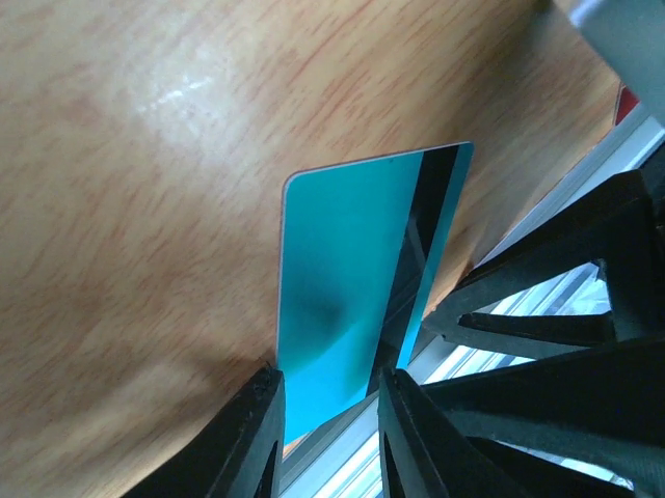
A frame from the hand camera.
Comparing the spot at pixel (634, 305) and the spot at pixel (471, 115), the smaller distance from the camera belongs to the spot at pixel (471, 115).
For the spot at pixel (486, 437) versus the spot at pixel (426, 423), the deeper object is the spot at pixel (486, 437).
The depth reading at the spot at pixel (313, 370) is 11 centimetres.
